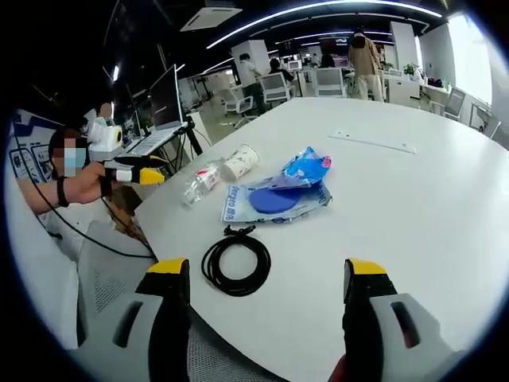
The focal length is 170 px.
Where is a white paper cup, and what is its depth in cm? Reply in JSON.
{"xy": [244, 158], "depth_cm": 41.0}
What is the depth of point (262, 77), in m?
2.571
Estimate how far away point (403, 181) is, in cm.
27.4
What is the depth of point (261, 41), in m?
3.770
